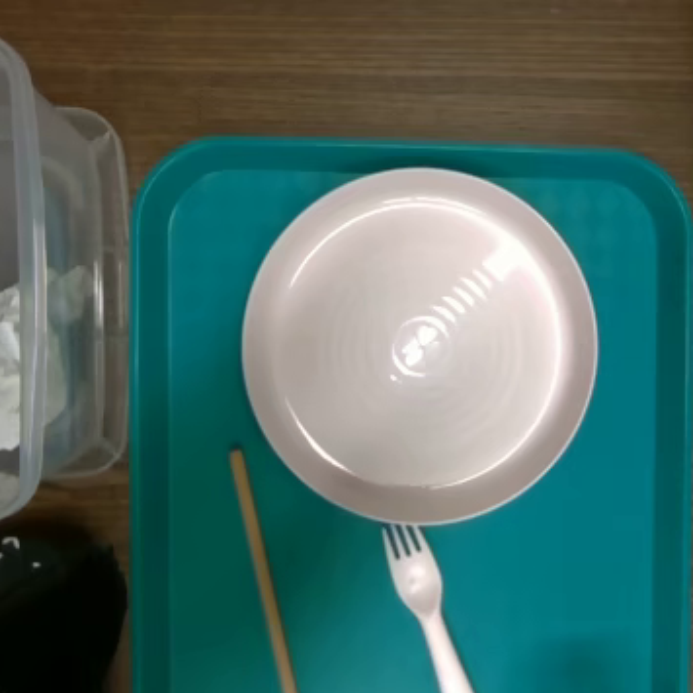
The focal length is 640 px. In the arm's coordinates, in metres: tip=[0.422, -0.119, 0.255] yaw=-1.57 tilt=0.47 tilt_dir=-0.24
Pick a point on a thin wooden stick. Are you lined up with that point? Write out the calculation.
Thin wooden stick: at (237, 451)
Where the gripper would land: (369, 415)
Error right in the image ~ -0.070 m
Error up in the image ~ -0.019 m
Image right, in the arm's axes = (cos(yaw), sin(yaw)) = (cos(-1.57), sin(-1.57)) = (0.001, -1.000)
Image up, in the arm's axes = (-sin(yaw), cos(yaw)) = (1.000, 0.001)
Move = error right * image right + error up * image up = -0.070 * (0.001, -1.000) + (-0.019) * (1.000, 0.001) = (-0.019, 0.070) m
New position = tip + move = (0.422, -0.119) + (-0.019, 0.070) = (0.403, -0.049) m
Length of the move = sqrt((-0.019)**2 + 0.070**2) = 0.073 m
Lined up (within 0.02 m)? 0.073 >= 0.02, so no
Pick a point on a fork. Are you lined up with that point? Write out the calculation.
Fork: at (410, 557)
Where the gripper would land: (369, 415)
Error right in the image ~ 0.024 m
Error up in the image ~ -0.077 m
Image right, in the arm's axes = (cos(yaw), sin(yaw)) = (cos(-1.57), sin(-1.57)) = (0.001, -1.000)
Image up, in the arm's axes = (-sin(yaw), cos(yaw)) = (1.000, 0.001)
Move = error right * image right + error up * image up = 0.024 * (0.001, -1.000) + (-0.077) * (1.000, 0.001) = (-0.077, -0.024) m
New position = tip + move = (0.422, -0.119) + (-0.077, -0.024) = (0.345, -0.143) m
Length of the move = sqrt((-0.077)**2 + (-0.024)**2) = 0.081 m
Lined up (within 0.02 m)? 0.081 >= 0.02, so no
